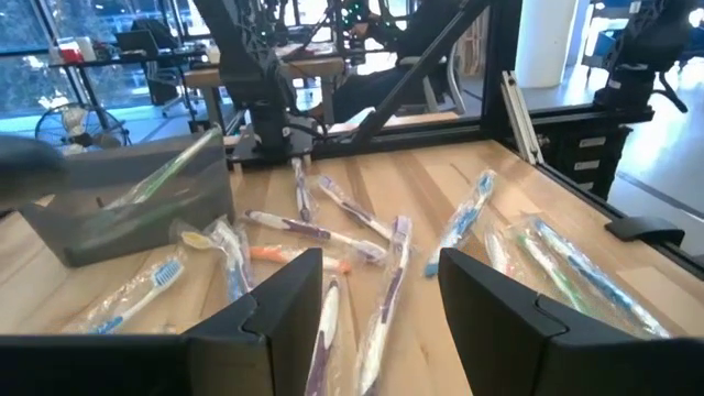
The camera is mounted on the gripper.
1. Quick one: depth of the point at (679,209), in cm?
roughly 183.3 cm
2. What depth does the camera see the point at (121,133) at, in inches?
roughly 115.6 in
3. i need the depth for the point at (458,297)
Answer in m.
roughly 0.091 m
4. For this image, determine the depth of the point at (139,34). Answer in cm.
roughly 349.0 cm
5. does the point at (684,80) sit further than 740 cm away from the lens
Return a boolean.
false
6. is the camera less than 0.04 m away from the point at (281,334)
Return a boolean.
false
